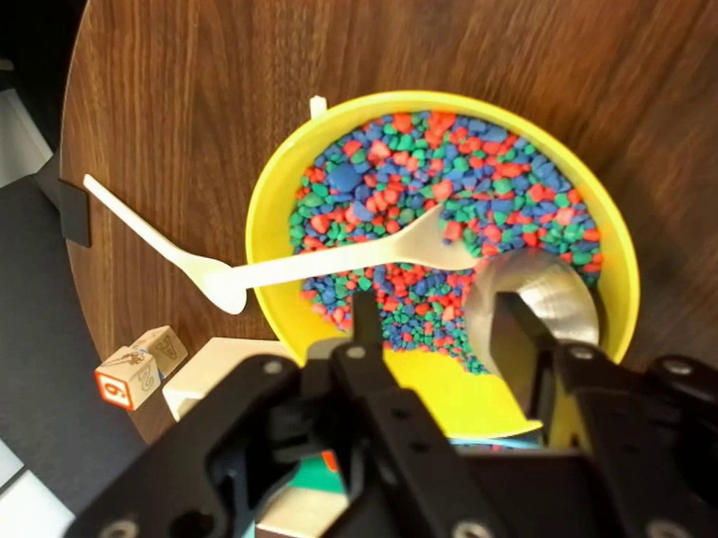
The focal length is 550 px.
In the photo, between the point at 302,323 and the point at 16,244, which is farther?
the point at 16,244

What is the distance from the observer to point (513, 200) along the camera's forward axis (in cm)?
23.7

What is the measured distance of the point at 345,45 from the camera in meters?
0.27

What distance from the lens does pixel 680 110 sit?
0.776ft

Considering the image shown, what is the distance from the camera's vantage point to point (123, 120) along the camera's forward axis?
345 millimetres

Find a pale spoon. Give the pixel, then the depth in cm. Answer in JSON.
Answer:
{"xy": [330, 261], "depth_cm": 25.7}

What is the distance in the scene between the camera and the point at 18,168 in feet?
5.63

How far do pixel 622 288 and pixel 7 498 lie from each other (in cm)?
167.0

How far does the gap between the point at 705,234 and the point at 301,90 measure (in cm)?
20.7

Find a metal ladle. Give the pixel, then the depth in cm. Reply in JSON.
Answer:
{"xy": [544, 288], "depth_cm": 23.1}

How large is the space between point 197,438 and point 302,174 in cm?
18.5

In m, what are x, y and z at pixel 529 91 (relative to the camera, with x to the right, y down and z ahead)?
(0.077, -0.081, 0.253)

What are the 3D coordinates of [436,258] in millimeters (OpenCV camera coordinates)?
(38, -5, 273)

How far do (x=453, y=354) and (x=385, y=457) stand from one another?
8.93 inches

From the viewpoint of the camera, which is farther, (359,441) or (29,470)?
(29,470)

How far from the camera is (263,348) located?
38.9 centimetres

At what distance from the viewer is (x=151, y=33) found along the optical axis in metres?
0.31

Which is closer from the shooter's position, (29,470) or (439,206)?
(439,206)

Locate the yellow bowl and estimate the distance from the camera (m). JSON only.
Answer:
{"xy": [253, 224], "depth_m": 0.262}

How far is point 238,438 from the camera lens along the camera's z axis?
3.81 inches
